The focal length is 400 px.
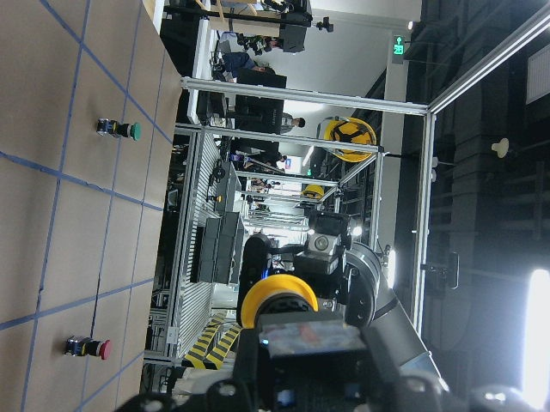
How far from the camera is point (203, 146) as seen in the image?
6.005ft

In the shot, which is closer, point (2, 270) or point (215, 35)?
point (2, 270)

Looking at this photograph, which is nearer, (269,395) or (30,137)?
(269,395)

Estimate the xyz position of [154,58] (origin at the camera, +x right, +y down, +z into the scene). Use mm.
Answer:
(-345, -406, 1100)

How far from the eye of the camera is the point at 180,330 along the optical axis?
75.90 inches

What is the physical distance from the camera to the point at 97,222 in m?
0.864

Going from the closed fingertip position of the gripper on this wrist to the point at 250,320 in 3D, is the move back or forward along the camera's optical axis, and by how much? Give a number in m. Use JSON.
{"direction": "forward", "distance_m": 0.031}

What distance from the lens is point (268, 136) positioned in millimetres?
1845

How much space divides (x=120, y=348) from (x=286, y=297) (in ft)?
3.575

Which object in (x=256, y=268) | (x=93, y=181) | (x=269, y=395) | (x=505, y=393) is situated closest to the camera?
(x=505, y=393)

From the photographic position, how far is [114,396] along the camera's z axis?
1.113 metres

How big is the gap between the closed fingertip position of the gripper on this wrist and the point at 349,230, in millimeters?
107

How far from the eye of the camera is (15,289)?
60.1cm

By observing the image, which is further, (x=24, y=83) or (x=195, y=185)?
(x=195, y=185)

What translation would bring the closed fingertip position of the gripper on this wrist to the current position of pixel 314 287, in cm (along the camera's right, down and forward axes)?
(1.2, -0.4, 10.3)

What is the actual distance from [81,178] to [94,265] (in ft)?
0.694

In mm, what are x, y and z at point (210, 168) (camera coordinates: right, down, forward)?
(-358, -191, 2075)

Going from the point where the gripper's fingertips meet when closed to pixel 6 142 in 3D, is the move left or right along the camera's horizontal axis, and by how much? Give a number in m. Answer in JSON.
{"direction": "left", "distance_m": 0.383}

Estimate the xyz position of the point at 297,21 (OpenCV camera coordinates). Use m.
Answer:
(0.084, -0.813, 1.759)

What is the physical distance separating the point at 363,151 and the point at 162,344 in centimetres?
131.0

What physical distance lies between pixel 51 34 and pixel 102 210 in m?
0.390

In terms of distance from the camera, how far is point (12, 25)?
52.2cm

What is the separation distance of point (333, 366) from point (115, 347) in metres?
1.098

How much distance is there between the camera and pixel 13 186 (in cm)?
56.6

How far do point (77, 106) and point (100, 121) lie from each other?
92 mm

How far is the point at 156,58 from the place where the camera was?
3.665ft

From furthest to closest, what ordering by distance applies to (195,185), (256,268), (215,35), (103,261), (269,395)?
(215,35)
(195,185)
(103,261)
(256,268)
(269,395)
